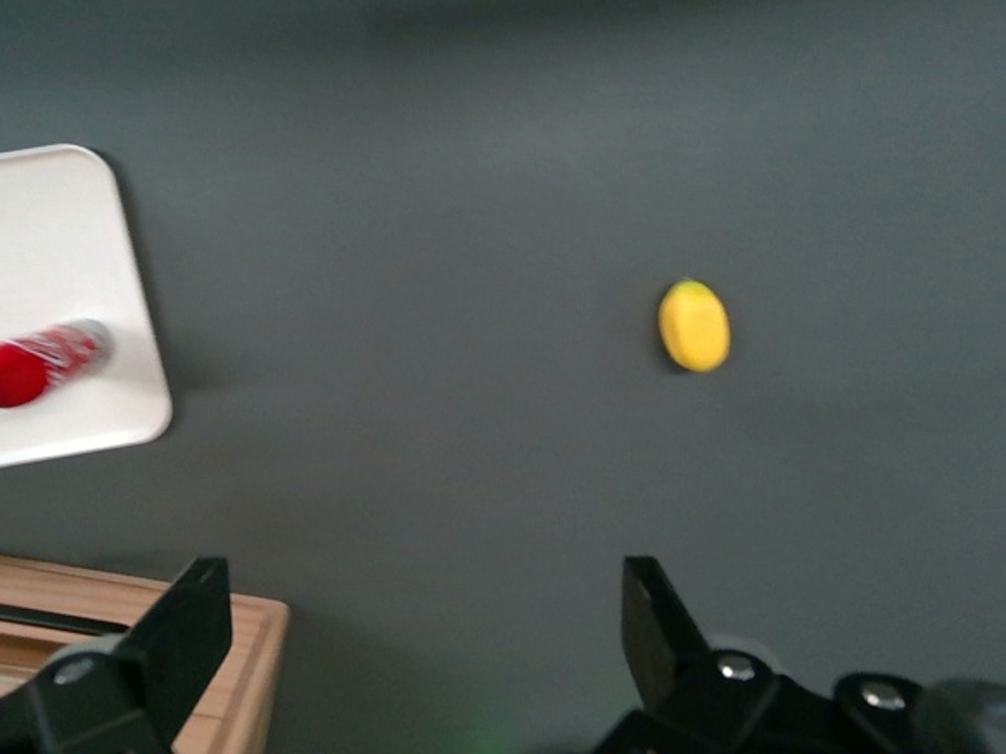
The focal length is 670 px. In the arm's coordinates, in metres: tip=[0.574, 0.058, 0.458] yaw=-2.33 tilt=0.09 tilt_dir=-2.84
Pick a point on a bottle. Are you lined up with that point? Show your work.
Bottle: at (12, 372)
Spot straight below the gripper: (414, 314)
Offset right in the image ≈ -0.273 m
Offset up in the image ≈ -0.014 m
Image right, in the arm's axes = (cos(yaw), sin(yaw)) = (cos(-2.33), sin(-2.33)) = (-0.688, -0.725)
Image up, in the arm's axes = (-sin(yaw), cos(yaw)) = (0.725, -0.688)
Move = offset right · image right + offset up · image up = -0.273 · (-0.688, -0.725) + (-0.014) · (0.725, -0.688) = (0.178, 0.208) m
Target = tip + move = (0.574, 0.058) + (0.178, 0.208) = (0.752, 0.266) m
Distance to move = √(0.178² + 0.208²) = 0.274 m
Lined up (within 0.02 m)? 0.274 ≥ 0.02, so no
